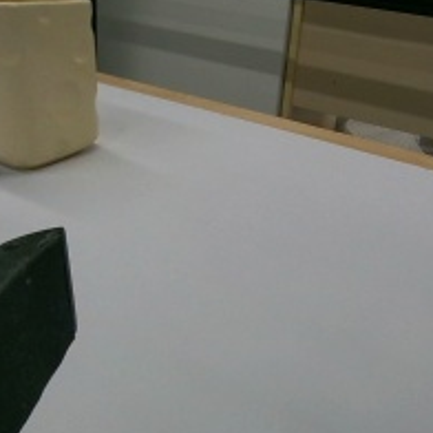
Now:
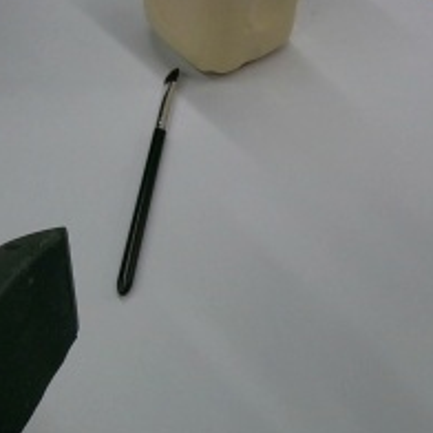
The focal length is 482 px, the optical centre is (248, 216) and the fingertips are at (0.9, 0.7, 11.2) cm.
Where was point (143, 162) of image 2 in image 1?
out of view
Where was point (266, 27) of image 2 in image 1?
[68, 121]
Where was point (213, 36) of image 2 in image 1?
[20, 132]
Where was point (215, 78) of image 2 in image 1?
[28, 172]
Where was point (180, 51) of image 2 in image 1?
out of view
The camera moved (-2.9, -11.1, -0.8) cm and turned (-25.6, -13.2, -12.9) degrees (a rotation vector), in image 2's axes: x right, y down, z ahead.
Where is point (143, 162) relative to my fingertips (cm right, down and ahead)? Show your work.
In image 1: out of view, so can't triangulate
Depth by eye ≈ 26.9 cm
Right of the camera = (x - centre x) × depth / focal length = (143 - 248) × 26.9 / 482 = -5.9 cm
Down from the camera = (y - centre y) × depth / focal length = (162 - 216) × 26.9 / 482 = -3.0 cm
From the fingertips = (right, down, depth) - fingertips = (-5.9, -3.0, 26.9) - (0.9, 0.7, 11.2) = (-6.8, -3.7, 15.7) cm
Between the fingers? no
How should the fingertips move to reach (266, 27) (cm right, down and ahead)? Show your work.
In image 1: (68, 121)
Lens distortion: small
Without the rotation = (68, 121) rotated by (25.6, 13.2, 12.9) degrees = (217, -164)
Parallax in y = -164 - 27 = -191 px
Pixels from centre = -164 - 216 = -380 px
Depth = (focal length × move down - pixels from centre × move ahead) / parallax = (482 × (-11.1) - (-380) × (-0.8)) / (-191) = (-5350.2 - 304) / (-191) = -5654.2 / (-191) = 29.6 cm
Right of the camera = (x - centre x) × depth / focal length = (266 - 248) × 29.6 / 482 = 1.1 cm
Down from the camera = (y - centre y) × depth / focal length = (27 - 216) × 29.6 / 482 = -11.6 cm
From the fingertips = (right, down, depth) - fingertips = (1.1, -11.6, 29.6) - (0.9, 0.7, 11.2) = (0.2, -12.3, 18.4) cm
Between the fingers? no
